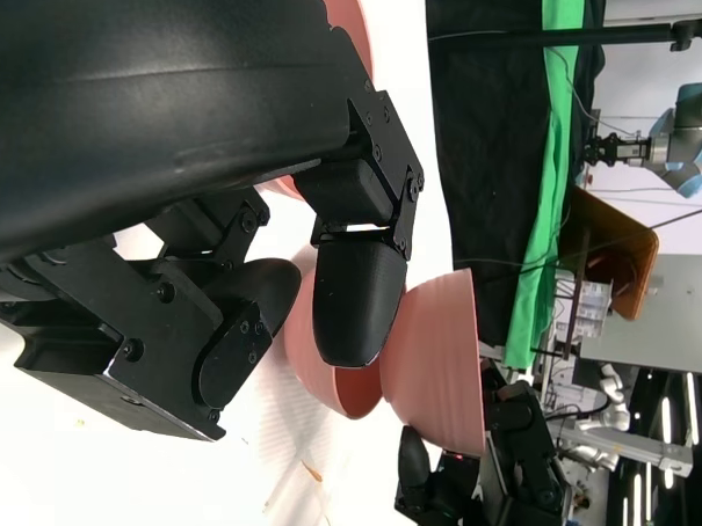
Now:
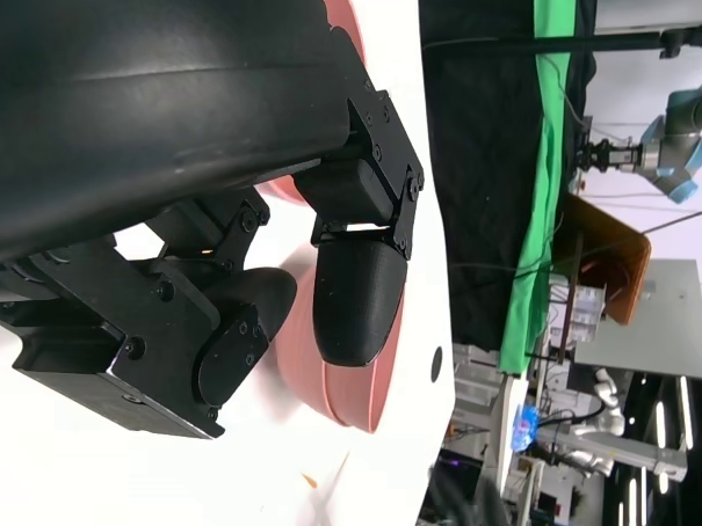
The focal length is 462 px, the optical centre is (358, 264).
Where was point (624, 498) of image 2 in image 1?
[629, 493]
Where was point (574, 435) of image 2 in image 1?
[579, 429]
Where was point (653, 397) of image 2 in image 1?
[659, 393]
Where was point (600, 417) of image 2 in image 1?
[605, 412]
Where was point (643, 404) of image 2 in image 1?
[649, 400]
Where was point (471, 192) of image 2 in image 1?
[477, 187]
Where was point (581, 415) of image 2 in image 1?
[587, 410]
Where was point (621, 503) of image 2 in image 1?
[625, 498]
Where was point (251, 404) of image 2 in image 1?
[257, 399]
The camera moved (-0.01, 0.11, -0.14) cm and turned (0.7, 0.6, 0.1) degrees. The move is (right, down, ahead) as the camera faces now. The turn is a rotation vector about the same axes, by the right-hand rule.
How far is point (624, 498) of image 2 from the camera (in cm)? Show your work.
In image 1: (629, 493)
Lens distortion: small
Corrected for the turn = (629, 493) rotated by (-0.7, -0.6, -0.1) degrees = (625, 498)
Disparity in x = 625 - 624 = 1 px, too small to triangulate
Depth ≈ 407.3 cm
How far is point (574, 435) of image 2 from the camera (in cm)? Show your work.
In image 1: (579, 429)
Lens distortion: small
Corrected for the turn = (579, 429) rotated by (-0.7, -0.6, -0.1) degrees = (574, 434)
Disparity in y = 434 - 435 = -1 px, too small to triangulate
Depth ≈ 263.4 cm
